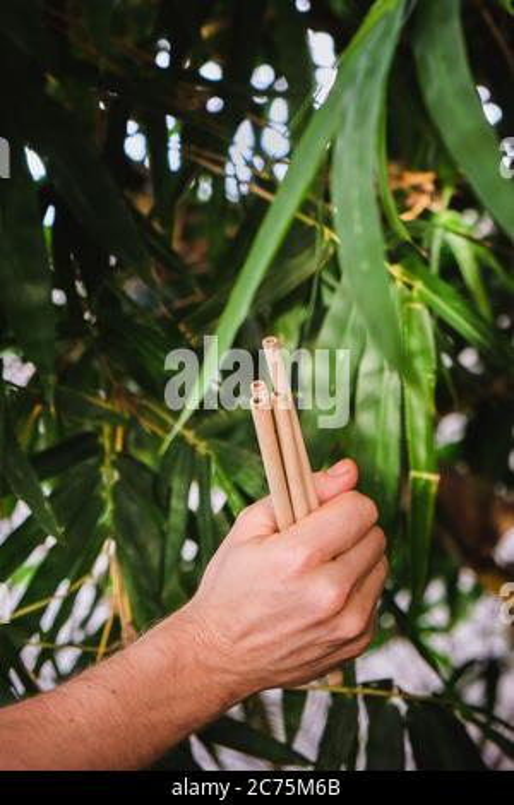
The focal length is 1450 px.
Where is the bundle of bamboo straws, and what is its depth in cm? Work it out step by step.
Pixel: (285, 449)
Opposite edges: (264, 339), (326, 682)
Size in the image = sqrt((326 - 264)**2 + (682 - 339)**2) = 349 px
True size ~ 18.9 cm
Distance = focal length * true size / size in the image = 1450 * 18.9 / 349 = 78.5 cm
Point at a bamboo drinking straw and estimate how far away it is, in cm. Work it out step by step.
Pixel: (293, 446)
Opposite edges: (269, 336), (338, 682)
Size in the image = sqrt((338 - 269)**2 + (682 - 336)**2) = 353 px
True size ~ 19.1 cm
Distance = focal length * true size / size in the image = 1450 * 19.1 / 353 = 78.5 cm
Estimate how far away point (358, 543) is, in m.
0.833
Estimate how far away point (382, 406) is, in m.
1.103
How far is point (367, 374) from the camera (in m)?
1.109
